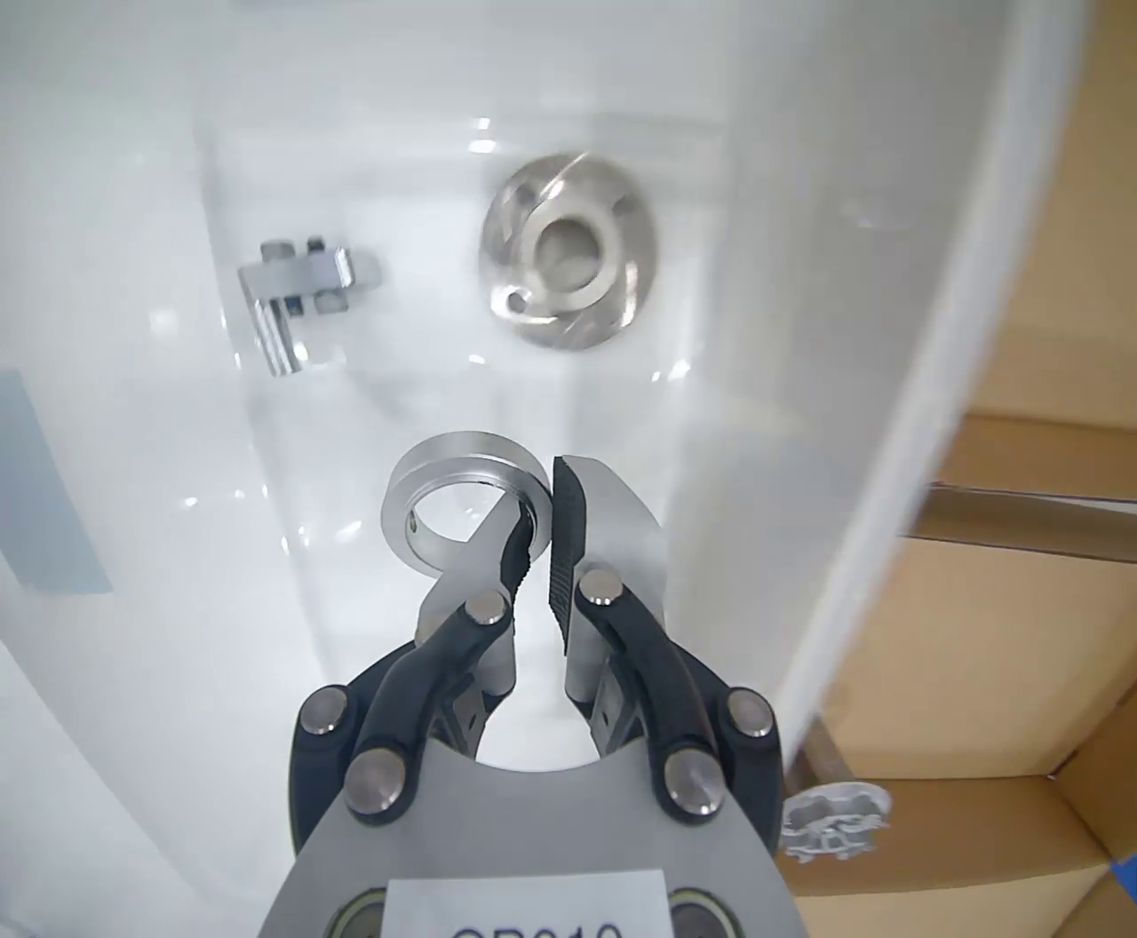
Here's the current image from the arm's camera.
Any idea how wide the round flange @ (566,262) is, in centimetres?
Approximately 6.2 cm
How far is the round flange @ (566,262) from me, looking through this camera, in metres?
Approximately 0.147 m
